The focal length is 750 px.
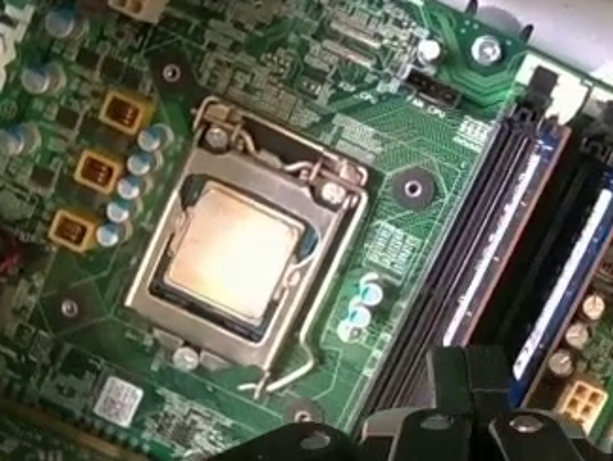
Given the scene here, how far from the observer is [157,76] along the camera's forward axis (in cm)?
21.4

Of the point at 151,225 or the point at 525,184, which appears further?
the point at 151,225

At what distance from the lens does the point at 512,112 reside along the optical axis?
0.186 meters

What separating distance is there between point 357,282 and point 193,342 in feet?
0.164

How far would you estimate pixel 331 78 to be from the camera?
20.6 cm

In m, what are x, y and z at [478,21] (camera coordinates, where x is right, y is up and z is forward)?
(0.047, 0.057, 0.197)

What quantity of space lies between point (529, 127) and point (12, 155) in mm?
146

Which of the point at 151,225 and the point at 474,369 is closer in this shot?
the point at 474,369

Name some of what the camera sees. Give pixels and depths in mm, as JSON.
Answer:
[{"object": "green motherboard", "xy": [332, 53], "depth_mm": 205}, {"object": "open processor socket", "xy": [232, 252], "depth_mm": 214}]

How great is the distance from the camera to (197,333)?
0.221 meters

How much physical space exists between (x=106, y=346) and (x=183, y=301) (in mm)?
29

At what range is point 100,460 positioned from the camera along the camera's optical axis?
8.80 inches

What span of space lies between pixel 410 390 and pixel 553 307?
51 mm

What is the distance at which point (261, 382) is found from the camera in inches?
8.69

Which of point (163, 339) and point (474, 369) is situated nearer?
point (474, 369)

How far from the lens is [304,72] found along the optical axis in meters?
0.207

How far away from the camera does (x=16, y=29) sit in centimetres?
21.8

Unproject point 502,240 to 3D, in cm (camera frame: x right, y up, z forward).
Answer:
(4.9, -0.3, 18.3)
